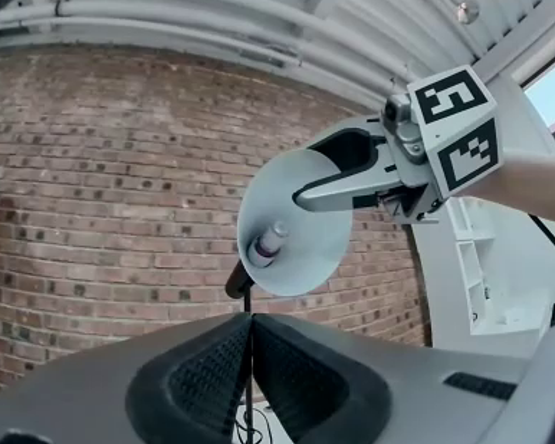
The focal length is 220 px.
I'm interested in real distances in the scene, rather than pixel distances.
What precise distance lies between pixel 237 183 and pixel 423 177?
2.691ft

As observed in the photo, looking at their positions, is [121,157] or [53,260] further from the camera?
[121,157]

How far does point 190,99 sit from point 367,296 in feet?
4.38

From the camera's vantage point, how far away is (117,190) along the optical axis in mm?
674

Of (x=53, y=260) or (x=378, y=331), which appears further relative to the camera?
(x=378, y=331)

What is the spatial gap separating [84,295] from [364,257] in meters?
1.22

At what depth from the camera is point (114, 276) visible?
59.6 centimetres

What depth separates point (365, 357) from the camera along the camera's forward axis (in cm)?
6.9

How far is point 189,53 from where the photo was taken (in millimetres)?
1056

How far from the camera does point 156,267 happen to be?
2.198ft

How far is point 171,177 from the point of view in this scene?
2.589 ft

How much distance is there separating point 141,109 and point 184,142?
28.3 cm

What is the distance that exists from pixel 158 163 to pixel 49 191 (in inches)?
17.80

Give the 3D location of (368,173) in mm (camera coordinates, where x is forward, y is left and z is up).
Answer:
(184, -81, 42)

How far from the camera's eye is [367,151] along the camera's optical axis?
0.23m

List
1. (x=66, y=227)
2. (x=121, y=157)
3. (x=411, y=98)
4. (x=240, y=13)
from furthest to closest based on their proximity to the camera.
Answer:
(x=240, y=13) → (x=121, y=157) → (x=66, y=227) → (x=411, y=98)

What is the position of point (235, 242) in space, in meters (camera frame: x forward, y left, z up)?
(0.829, 0.164, -0.080)

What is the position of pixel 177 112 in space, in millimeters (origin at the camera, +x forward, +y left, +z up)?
(890, 470, 525)

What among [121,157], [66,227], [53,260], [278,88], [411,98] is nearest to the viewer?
[411,98]

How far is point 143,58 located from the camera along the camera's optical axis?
89.9 centimetres

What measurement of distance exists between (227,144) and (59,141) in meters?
0.76

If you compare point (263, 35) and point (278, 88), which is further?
point (278, 88)

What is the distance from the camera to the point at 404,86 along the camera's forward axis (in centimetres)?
155.7
